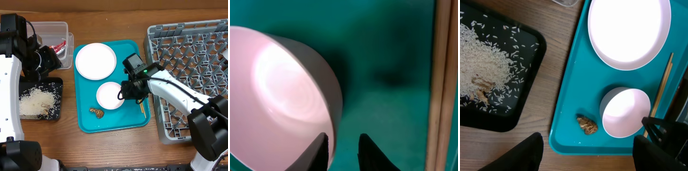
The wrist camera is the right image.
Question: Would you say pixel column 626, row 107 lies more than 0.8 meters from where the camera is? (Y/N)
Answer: N.

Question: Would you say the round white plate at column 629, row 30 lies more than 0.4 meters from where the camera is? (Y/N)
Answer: N.

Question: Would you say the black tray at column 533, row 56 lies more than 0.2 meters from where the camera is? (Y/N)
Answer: Y.

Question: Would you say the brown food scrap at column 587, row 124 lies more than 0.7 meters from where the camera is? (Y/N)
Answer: N.

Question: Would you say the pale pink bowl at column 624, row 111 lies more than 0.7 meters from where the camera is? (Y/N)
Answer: N.

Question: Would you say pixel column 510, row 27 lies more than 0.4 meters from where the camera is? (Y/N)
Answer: N.

